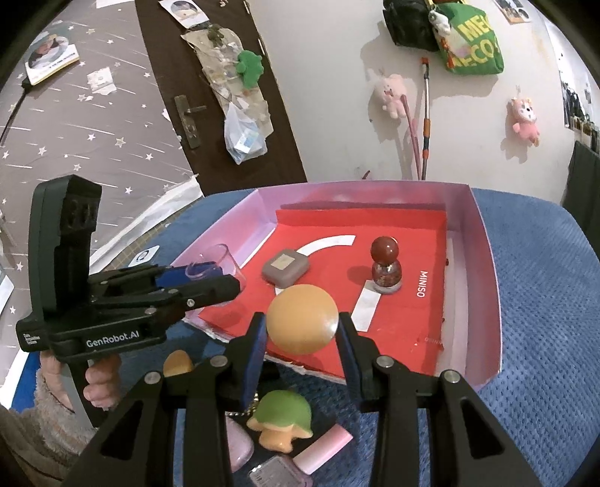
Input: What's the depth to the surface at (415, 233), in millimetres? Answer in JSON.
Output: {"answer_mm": 261}
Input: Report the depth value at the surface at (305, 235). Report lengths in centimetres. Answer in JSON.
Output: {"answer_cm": 33.4}
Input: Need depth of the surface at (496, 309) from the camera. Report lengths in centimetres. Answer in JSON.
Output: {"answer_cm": 9.7}
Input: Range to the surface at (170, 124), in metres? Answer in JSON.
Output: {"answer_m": 0.646}
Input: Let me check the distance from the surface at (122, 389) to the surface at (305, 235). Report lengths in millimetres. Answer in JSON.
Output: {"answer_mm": 342}
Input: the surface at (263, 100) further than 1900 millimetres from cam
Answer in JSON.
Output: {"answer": false}
